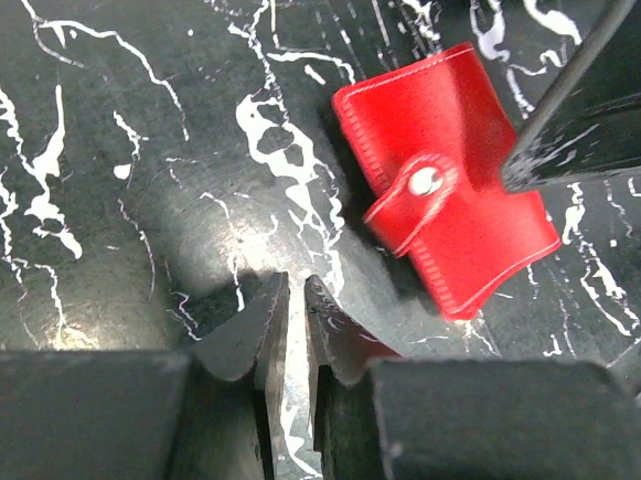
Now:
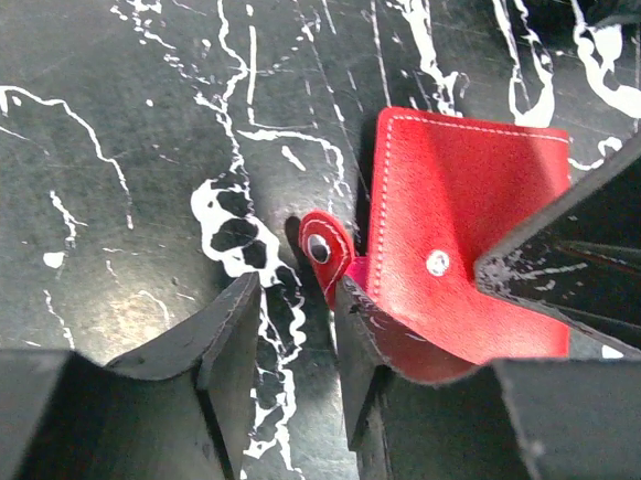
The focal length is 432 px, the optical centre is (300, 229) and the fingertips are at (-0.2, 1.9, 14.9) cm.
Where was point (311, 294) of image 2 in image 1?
[344, 184]
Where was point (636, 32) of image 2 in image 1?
out of view
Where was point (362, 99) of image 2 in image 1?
[362, 25]
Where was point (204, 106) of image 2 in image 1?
[237, 35]
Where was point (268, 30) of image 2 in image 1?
out of view
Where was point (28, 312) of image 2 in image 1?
[104, 220]
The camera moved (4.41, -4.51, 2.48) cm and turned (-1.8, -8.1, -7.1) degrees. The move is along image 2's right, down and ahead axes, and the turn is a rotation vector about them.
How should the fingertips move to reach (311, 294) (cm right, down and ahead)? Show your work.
Match in image 1: (344, 184)
Lens distortion: small
With the camera's turn undone = (344, 184) rotated by (1.8, 8.1, 7.1) degrees = (413, 179)
Parallax in y = 179 − 294 = -115 px
Pixels from centre = 179 − 229 = -50 px
Depth = (focal length × move down − pixels from centre × move ahead) ÷ parallax = (432 × (-4.51) − (-50) × 2.48) ÷ (-115) = (-1948.32 − (-124)) ÷ (-115) = -1824.32 ÷ (-115) = 15.9 cm
Right of the camera = (x − centre x) × depth ÷ focal length = (311 − 300) × 15.9 ÷ 432 = 0.4 cm
Down from the camera = (y − centre y) × depth ÷ focal length = (294 − 229) × 15.9 ÷ 432 = 2.4 cm
Offset = (right, down, depth) − fingertips = (0.4, 2.4, 15.9) − (-0.2, 1.9, 14.9) = (0.6, 0.5, 1.0) cm
Is that point where the fingertips would close? maybe
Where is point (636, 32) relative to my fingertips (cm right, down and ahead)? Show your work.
Match in image 1: out of view, so can't triangulate
Depth ≈ 18.0 cm
Right of the camera ≈ 14.2 cm
Down from the camera ≈ -8.3 cm
Offset = (right, down, depth) − fingertips = (14.2, -8.3, 18.0) − (-0.2, 1.9, 14.9) = (14.4, -10.2, 3.1) cm
Is that point where the fingertips would close? no
